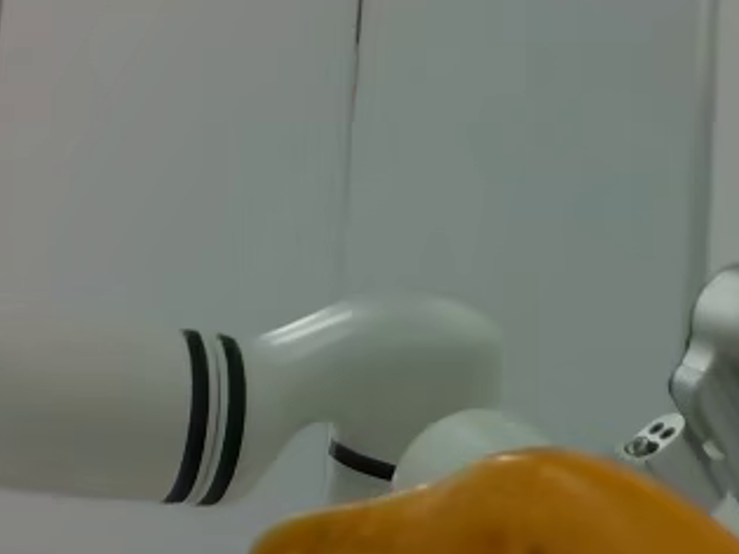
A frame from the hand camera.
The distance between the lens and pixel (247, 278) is 138.5 centimetres.
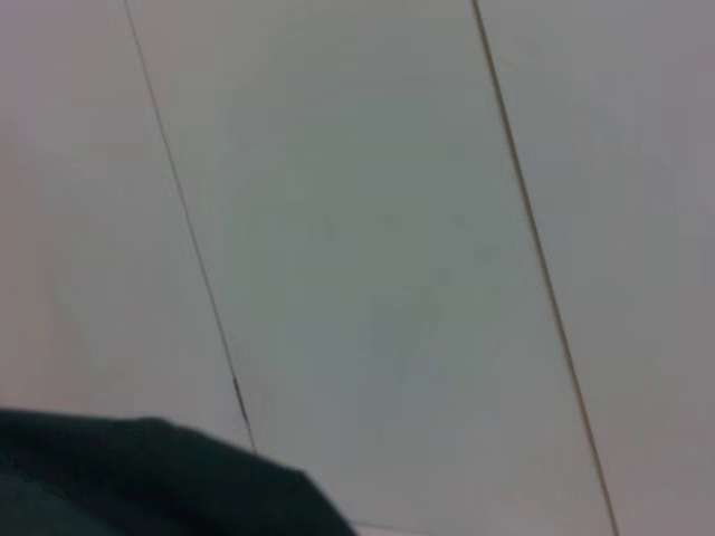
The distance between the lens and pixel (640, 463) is 40.9 centimetres.
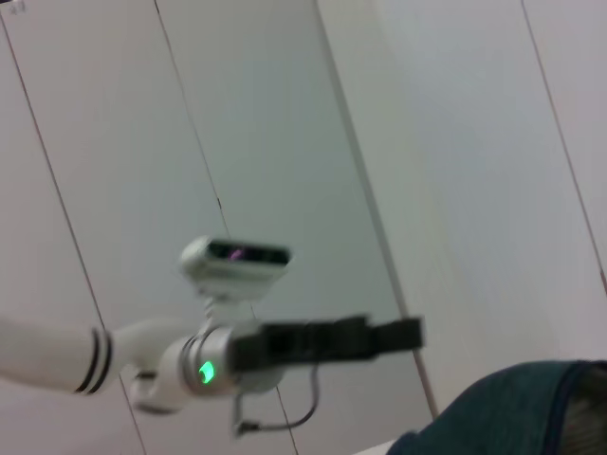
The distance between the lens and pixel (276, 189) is 144.2 centimetres.
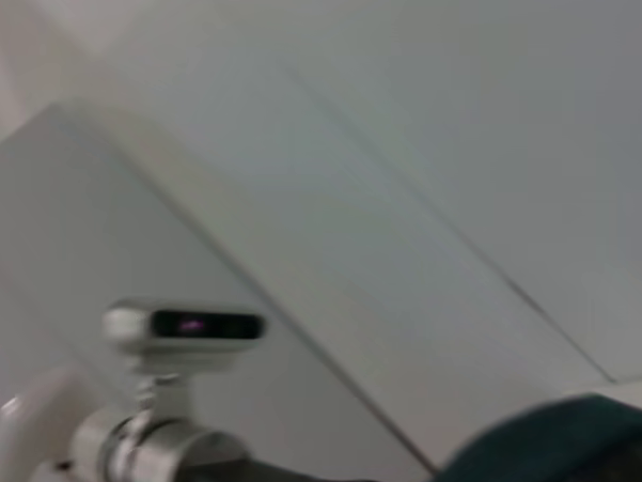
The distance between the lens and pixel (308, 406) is 135.9 centimetres.
